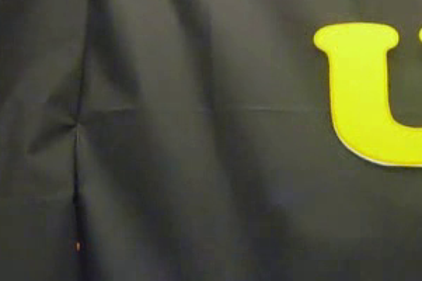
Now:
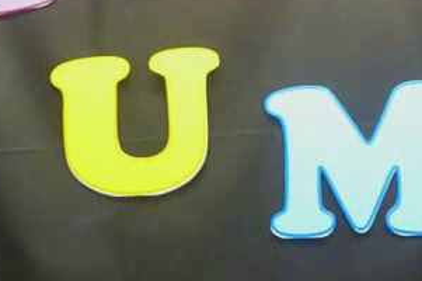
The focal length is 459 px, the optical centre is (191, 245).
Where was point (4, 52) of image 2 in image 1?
[257, 11]
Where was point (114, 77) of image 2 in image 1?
[383, 45]
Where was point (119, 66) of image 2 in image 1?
[388, 35]
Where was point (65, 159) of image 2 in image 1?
[331, 123]
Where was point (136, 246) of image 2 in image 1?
[405, 219]
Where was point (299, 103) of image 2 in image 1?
out of view
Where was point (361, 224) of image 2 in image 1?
out of view
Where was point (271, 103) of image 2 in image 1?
out of view
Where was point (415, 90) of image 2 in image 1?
out of view
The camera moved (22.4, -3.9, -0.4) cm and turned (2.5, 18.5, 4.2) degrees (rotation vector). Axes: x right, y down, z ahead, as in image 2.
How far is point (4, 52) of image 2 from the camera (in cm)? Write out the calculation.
In image 1: (257, 11)
Lens distortion: too large to triangulate
Depth ≈ 83.2 cm
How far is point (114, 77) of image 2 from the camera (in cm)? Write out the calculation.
In image 1: (383, 45)
Lens distortion: too large to triangulate
Depth ≈ 83.0 cm
